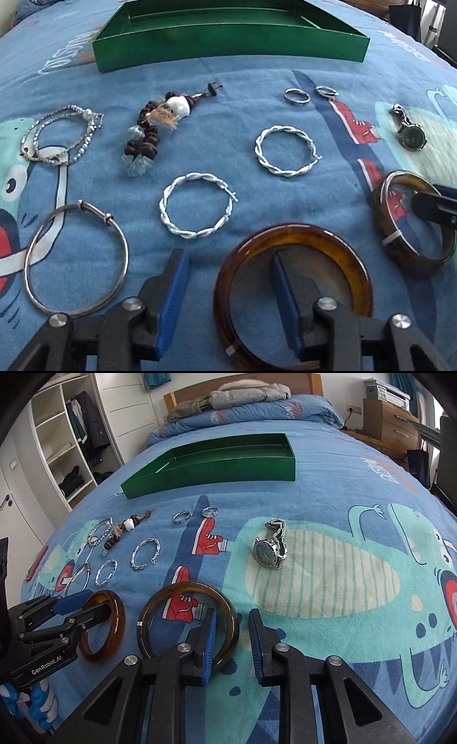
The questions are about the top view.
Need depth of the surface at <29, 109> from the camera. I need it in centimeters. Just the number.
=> 19.1
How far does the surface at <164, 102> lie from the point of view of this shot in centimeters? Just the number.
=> 18.0
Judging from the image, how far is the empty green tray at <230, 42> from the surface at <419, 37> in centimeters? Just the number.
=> 185.4
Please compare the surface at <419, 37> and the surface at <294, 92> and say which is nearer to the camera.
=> surface at <294, 92>
